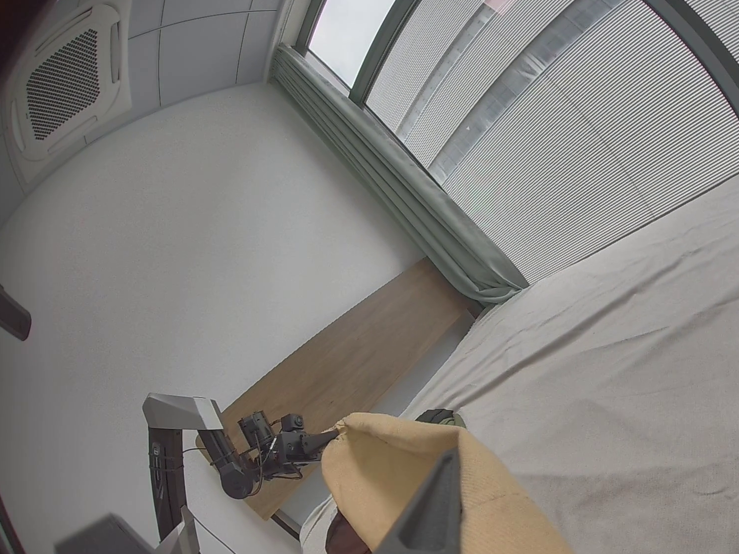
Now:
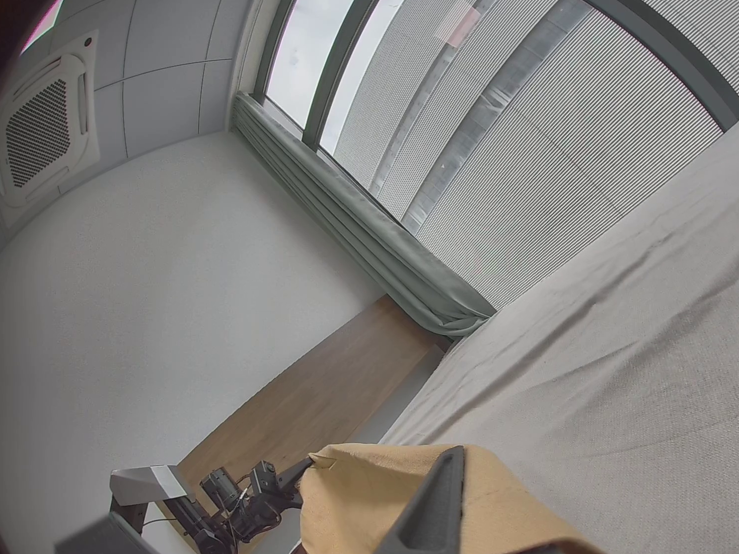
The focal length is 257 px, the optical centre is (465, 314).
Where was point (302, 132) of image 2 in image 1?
[349, 90]
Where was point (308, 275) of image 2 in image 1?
[352, 233]
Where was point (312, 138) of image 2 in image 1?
[360, 97]
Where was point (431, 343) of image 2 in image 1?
[464, 307]
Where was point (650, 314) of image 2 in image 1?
[679, 309]
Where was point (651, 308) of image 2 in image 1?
[680, 304]
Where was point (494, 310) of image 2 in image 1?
[527, 283]
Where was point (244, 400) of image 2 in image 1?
[292, 348]
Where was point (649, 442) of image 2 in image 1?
[676, 386]
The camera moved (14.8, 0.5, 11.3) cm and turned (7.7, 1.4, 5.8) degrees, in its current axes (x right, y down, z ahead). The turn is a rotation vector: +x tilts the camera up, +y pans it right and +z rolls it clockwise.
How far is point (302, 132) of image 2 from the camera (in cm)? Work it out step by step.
Same point in image 1: (349, 90)
Lens distortion: too large to triangulate
Depth ≈ 135.0 cm
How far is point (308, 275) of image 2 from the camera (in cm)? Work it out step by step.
Same point in image 1: (352, 233)
Lens distortion: too large to triangulate
Depth ≈ 123.7 cm
